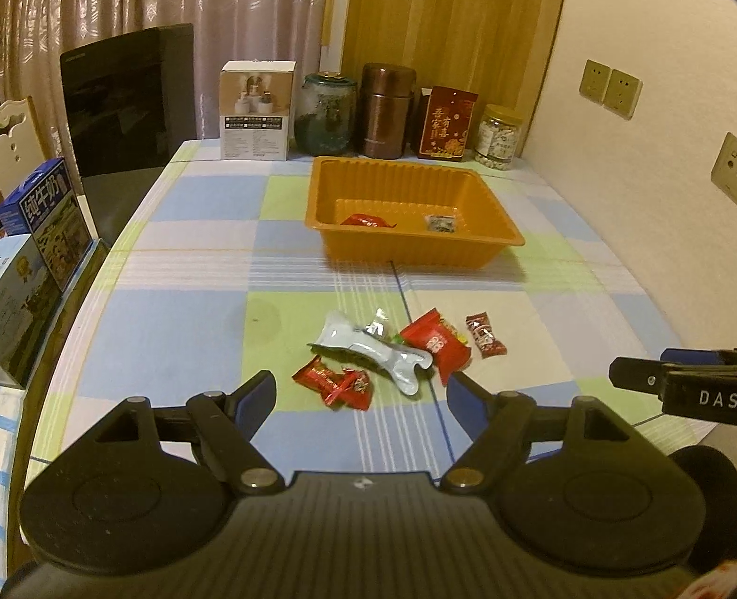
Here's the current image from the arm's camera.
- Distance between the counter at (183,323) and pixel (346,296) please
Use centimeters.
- Roughly 18.2 centimeters.
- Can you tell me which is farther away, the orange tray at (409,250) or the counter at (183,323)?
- The orange tray is further away.
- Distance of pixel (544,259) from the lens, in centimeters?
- 51.1 centimeters or so.
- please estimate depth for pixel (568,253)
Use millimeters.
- It's about 536 millimeters away.
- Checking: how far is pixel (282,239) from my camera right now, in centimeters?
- Roughly 45.3 centimeters from the viewpoint.
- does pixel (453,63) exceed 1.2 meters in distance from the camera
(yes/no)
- no
